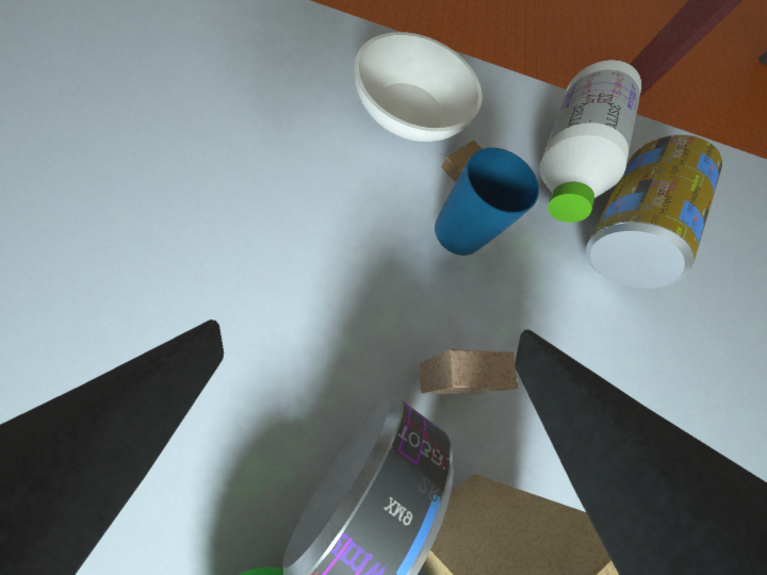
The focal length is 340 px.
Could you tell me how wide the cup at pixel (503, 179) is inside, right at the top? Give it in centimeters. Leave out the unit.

4.7

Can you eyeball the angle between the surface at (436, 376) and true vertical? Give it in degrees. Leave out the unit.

0

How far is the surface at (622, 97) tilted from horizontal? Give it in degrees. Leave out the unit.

2

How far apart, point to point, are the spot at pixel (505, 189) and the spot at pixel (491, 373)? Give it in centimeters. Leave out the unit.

13.4

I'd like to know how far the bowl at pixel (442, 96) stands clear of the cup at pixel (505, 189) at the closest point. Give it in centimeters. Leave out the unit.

4.5

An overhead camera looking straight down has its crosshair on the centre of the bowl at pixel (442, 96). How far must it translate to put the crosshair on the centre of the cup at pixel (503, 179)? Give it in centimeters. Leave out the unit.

12.1

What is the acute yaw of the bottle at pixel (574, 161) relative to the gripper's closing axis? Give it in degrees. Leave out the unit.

66

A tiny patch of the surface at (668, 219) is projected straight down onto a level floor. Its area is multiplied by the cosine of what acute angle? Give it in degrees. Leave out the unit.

17

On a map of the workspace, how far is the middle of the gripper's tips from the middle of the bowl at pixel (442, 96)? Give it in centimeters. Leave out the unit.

23.6

